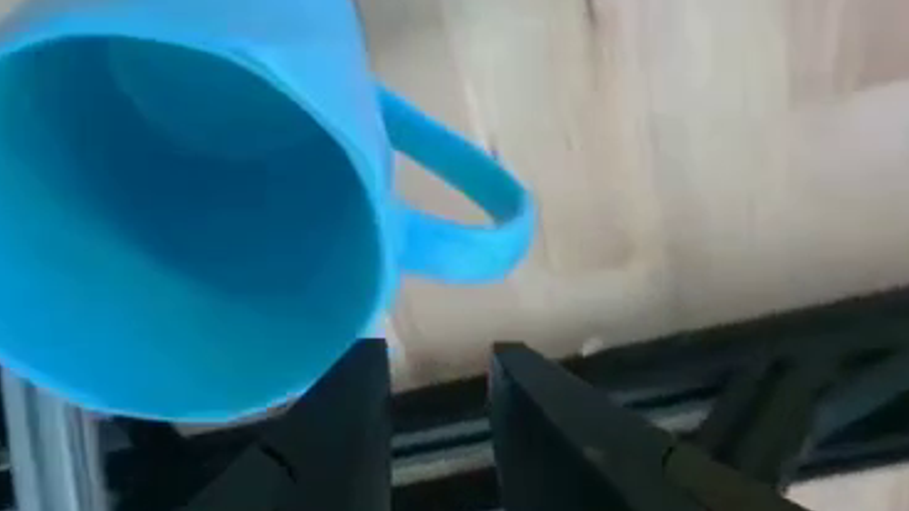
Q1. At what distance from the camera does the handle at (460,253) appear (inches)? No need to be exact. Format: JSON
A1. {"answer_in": 6}

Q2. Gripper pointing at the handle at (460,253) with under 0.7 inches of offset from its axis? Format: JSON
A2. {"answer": true}

